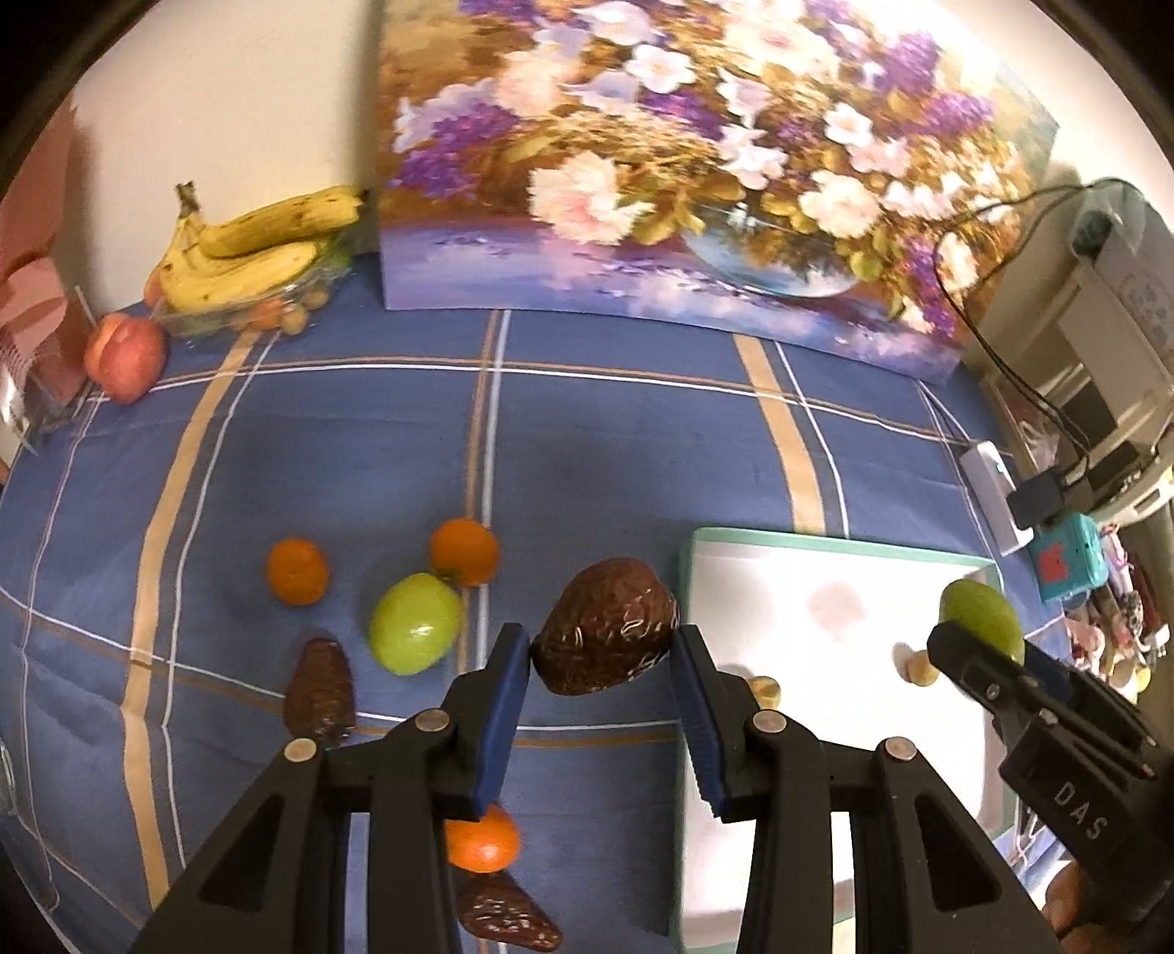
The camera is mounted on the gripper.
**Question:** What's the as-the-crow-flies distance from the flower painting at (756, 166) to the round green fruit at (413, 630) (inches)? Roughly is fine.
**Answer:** 14 in.

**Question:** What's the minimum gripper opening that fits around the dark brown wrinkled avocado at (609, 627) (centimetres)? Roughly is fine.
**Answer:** 4 cm.

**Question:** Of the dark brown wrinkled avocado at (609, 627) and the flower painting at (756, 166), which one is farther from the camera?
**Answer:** The flower painting.

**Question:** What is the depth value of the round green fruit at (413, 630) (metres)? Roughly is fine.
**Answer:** 0.18 m.

